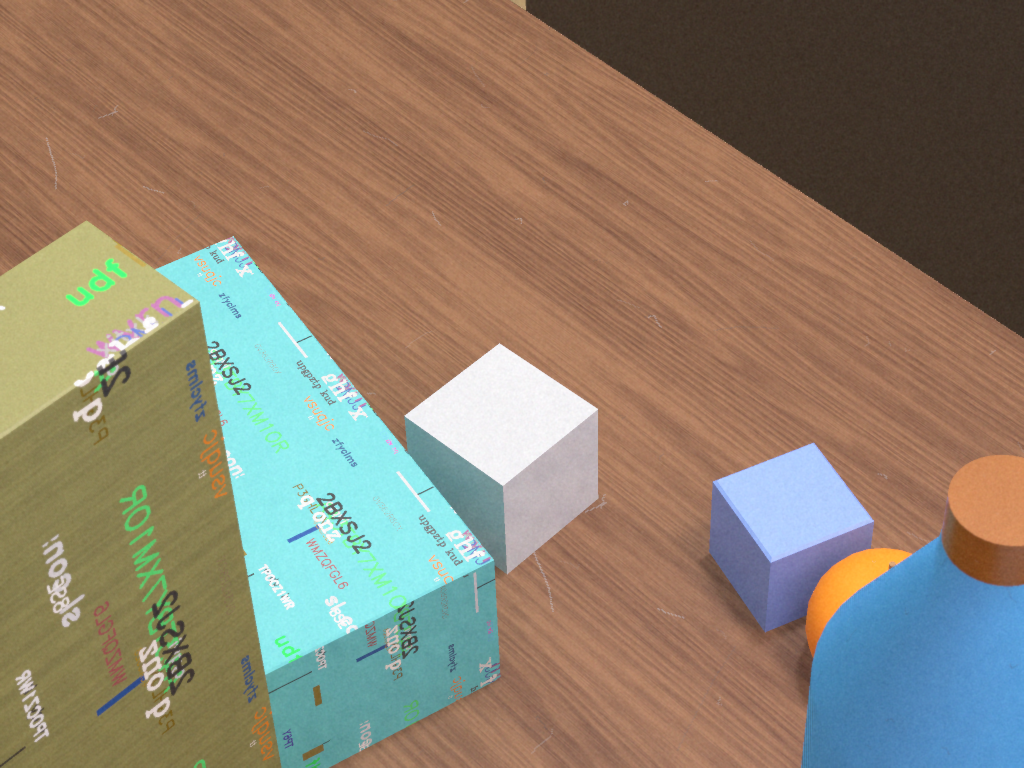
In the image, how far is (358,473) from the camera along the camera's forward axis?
0.911m

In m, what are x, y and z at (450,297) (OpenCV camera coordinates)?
(-0.028, -0.040, 1.085)

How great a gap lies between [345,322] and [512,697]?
0.739 ft

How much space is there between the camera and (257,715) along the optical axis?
805 millimetres

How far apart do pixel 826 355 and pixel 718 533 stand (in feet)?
0.438

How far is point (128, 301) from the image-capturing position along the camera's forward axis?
66.6 cm

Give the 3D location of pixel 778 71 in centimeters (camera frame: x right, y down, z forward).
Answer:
(16.8, -19.7, 147.8)

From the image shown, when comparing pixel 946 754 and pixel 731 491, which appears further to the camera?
pixel 731 491

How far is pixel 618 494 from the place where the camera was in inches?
39.36

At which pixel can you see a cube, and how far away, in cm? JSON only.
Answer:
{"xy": [508, 453], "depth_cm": 94.3}

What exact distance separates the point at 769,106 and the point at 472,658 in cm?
67.9

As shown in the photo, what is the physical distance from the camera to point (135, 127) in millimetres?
1175

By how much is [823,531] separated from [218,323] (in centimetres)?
26.2

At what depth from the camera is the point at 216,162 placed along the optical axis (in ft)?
3.789

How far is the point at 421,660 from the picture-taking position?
89.6 cm

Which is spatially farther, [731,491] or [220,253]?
[220,253]

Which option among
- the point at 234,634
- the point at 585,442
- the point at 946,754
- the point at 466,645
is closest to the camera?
the point at 946,754

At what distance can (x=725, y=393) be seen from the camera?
1.038 m
